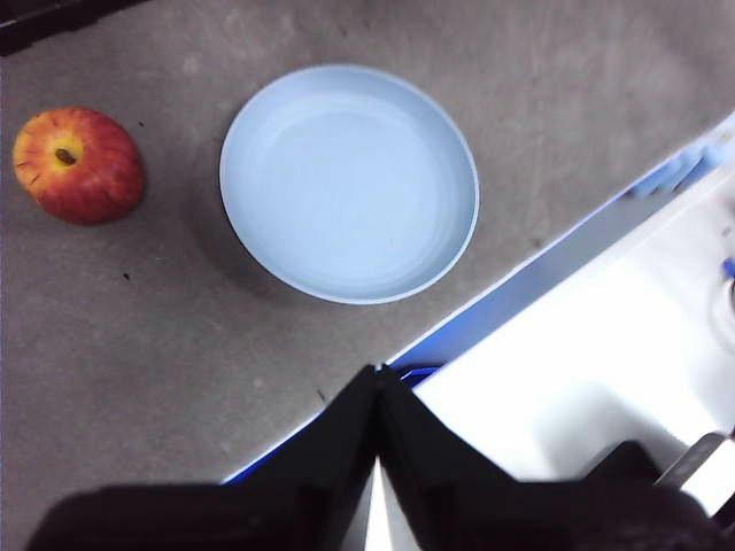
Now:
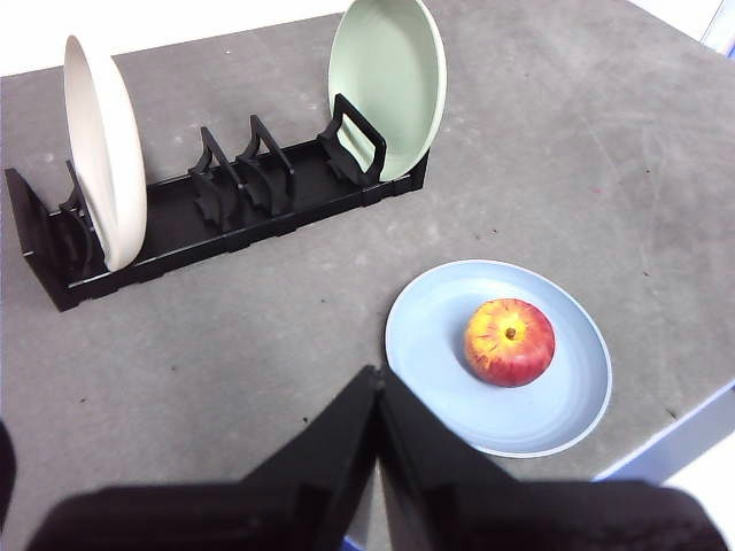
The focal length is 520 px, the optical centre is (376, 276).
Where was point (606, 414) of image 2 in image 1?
[469, 249]
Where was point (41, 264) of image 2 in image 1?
out of view
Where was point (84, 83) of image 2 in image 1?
out of view
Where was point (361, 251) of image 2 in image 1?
[190, 53]
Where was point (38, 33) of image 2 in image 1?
out of view
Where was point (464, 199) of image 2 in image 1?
out of view
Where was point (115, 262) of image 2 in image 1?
out of view
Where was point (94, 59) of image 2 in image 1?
out of view
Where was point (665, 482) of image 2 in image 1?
[519, 313]
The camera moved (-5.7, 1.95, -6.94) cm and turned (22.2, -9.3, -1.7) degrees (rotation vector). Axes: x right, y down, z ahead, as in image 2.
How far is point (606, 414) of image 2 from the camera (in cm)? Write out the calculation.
Same point in image 1: (469, 249)
Lens distortion: small
Corrected for the turn = (469, 249) rotated by (-22.2, 9.3, 1.7) degrees = (567, 466)
Shift in y = 466 - 414 = 52 px
Pixels from centre = 466 - 276 = 190 px
Depth = (focal length * move down - pixels from centre * move ahead) / shift = (520 * 1.95 - 190 * (-6.94)) / 52 = (1014 - (-1318.6)) / 52 = 2332.6 / 52 = 44.9 cm
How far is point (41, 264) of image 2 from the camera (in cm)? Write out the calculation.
Same point in image 1: out of view, so can't triangulate
Depth ≈ 43.2 cm
